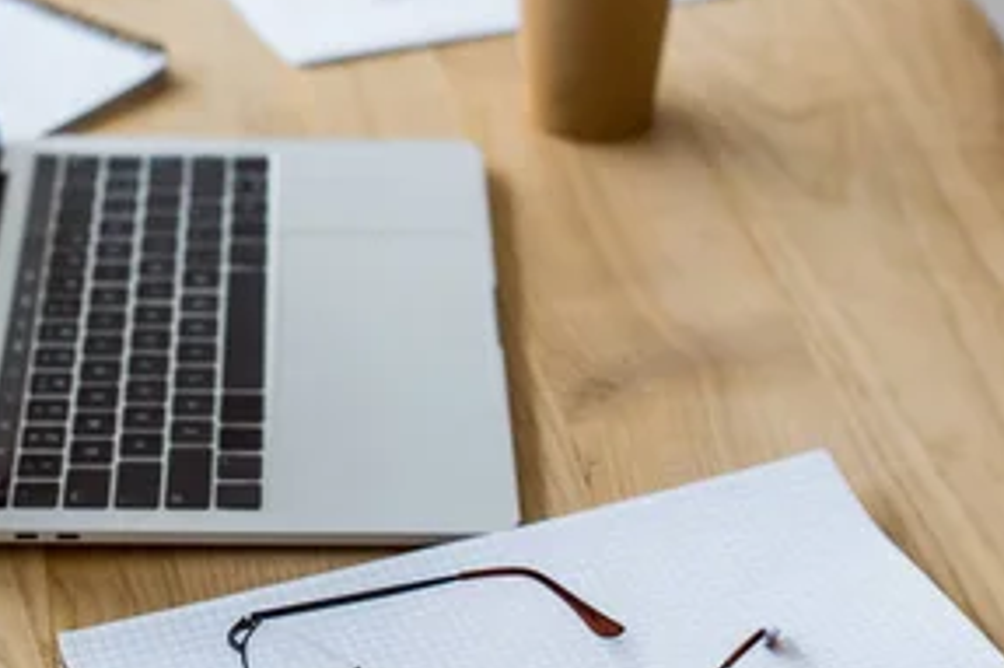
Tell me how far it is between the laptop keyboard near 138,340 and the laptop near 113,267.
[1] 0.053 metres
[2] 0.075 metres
1
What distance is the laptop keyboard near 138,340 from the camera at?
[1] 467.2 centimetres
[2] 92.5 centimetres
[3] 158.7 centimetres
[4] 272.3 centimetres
3
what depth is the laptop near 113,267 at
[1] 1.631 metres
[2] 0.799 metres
1
